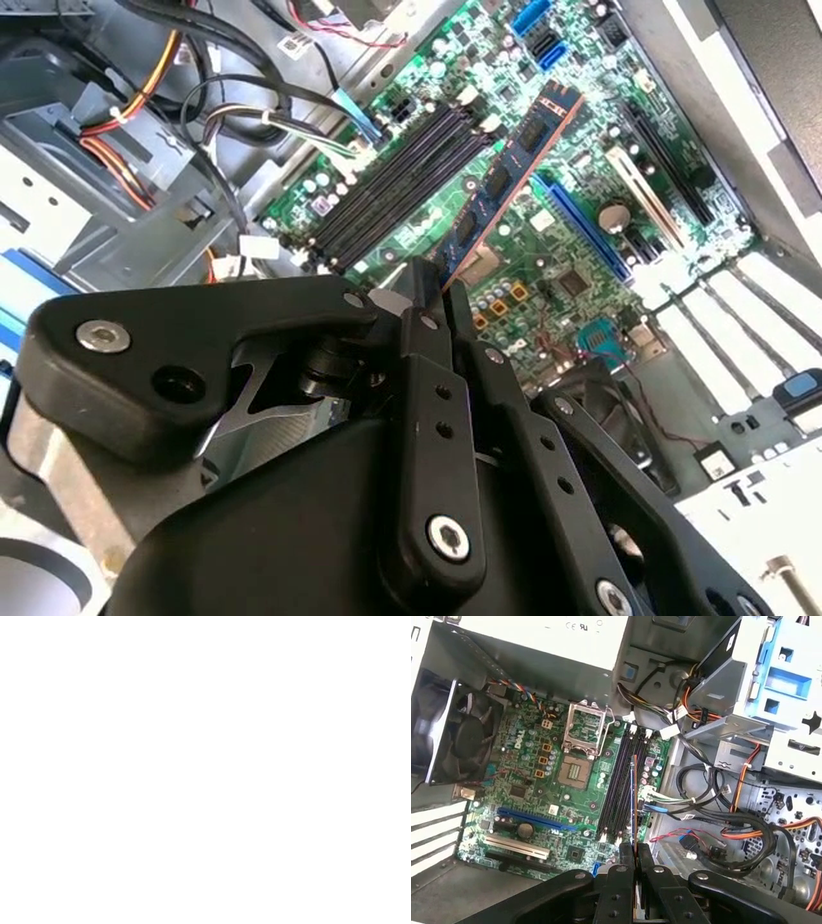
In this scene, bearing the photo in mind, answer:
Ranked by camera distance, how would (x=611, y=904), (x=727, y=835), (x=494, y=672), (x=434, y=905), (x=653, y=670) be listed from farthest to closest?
(x=653, y=670), (x=727, y=835), (x=494, y=672), (x=434, y=905), (x=611, y=904)

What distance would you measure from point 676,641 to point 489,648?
8.39 inches

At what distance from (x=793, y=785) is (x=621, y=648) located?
9.89 inches

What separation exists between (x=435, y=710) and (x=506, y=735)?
0.140m

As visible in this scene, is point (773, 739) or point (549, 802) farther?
point (549, 802)

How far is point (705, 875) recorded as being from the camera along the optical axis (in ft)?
0.363

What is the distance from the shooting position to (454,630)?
0.696 feet

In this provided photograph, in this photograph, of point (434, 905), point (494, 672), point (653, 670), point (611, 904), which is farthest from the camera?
point (653, 670)

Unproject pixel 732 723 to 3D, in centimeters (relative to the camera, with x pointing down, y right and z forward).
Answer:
(-4.6, 10.8, 23.6)

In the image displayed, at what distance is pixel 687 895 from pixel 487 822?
32.6 cm

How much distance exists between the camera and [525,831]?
34.2 cm

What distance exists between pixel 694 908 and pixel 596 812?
10.82 inches

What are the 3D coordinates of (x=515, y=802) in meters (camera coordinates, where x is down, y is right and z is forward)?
(0.041, -0.138, 0.347)

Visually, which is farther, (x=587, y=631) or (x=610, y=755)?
(x=610, y=755)

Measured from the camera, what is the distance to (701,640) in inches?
11.44

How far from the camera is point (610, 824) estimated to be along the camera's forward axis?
347mm

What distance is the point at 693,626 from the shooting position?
10.60 inches

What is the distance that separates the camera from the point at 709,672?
0.268 m

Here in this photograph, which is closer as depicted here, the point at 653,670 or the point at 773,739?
the point at 773,739

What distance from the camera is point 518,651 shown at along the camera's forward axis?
22.3 centimetres

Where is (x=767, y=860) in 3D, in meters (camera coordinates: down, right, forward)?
(0.108, 0.186, 0.310)

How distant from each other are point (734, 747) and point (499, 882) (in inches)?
13.60

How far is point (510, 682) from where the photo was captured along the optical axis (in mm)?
330
